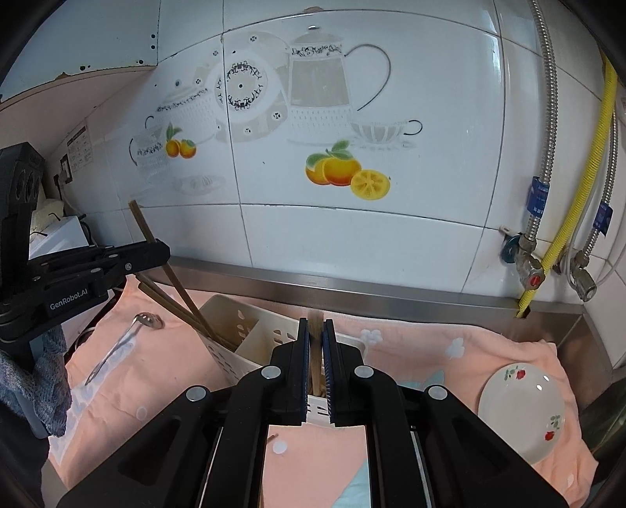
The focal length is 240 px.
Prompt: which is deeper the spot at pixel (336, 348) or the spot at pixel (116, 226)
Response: spot at pixel (116, 226)

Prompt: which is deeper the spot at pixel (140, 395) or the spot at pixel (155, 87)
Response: spot at pixel (140, 395)

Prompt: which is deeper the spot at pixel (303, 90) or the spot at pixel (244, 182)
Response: spot at pixel (244, 182)

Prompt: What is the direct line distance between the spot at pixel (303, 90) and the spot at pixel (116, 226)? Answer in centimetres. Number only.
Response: 52.2

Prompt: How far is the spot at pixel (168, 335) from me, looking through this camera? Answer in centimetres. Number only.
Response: 39.3

